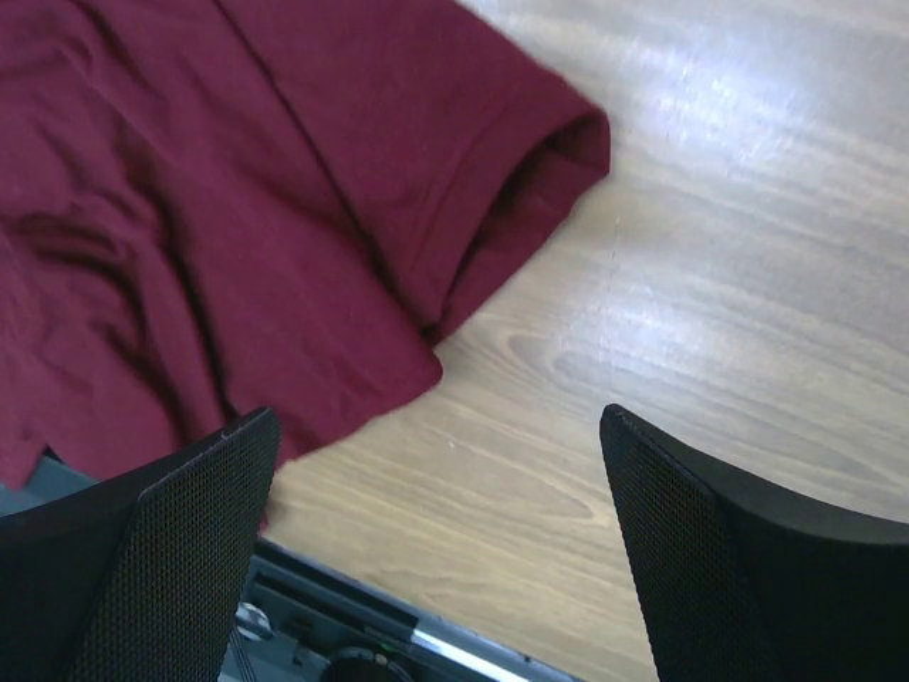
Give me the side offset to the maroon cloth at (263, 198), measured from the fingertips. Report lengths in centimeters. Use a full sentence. Measured left/right from the fingertips, the maroon cloth at (263, 198) sits 8.1 centimeters to the left.
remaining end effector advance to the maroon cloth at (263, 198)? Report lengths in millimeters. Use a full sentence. Looking down the gripper's axis, the fingertips are behind the maroon cloth at (263, 198) by 132 millimeters.
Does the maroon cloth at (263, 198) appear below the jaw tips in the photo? No.
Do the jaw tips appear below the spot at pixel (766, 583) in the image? No.
